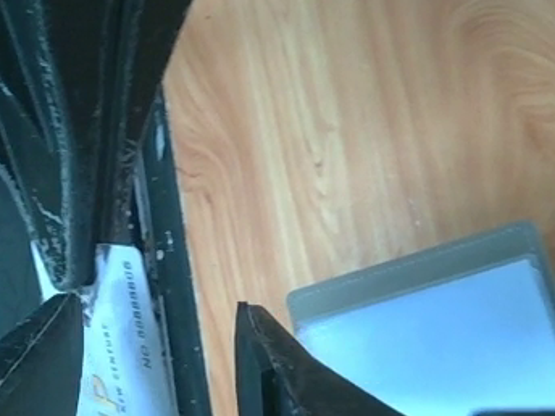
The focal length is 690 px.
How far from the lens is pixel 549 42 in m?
0.297

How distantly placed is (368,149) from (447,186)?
4.1 centimetres

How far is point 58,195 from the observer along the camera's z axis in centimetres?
14.7

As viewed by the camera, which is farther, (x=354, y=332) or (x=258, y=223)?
(x=258, y=223)

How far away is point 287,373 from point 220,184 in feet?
0.867

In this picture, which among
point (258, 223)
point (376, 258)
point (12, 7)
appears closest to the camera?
point (12, 7)

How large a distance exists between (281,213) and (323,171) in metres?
0.029

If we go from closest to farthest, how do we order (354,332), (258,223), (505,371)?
1. (505,371)
2. (354,332)
3. (258,223)

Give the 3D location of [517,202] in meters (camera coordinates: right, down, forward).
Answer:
(0.094, -0.002, 0.290)

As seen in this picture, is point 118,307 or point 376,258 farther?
point 376,258

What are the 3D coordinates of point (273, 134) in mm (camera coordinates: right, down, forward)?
(-3, -36, 351)

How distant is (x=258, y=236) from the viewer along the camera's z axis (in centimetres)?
34.3

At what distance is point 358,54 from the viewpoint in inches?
13.30

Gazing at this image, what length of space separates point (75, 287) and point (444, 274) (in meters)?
0.162

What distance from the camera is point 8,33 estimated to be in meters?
0.141

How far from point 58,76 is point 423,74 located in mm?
226

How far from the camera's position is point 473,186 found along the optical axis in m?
0.299

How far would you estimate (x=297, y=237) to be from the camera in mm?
333

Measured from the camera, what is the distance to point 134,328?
0.491 ft

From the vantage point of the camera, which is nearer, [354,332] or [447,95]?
[354,332]

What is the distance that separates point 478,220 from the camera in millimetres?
295

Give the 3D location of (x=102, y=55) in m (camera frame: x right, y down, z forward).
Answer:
(-0.033, -0.028, 0.126)

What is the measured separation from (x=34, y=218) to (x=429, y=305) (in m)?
0.167
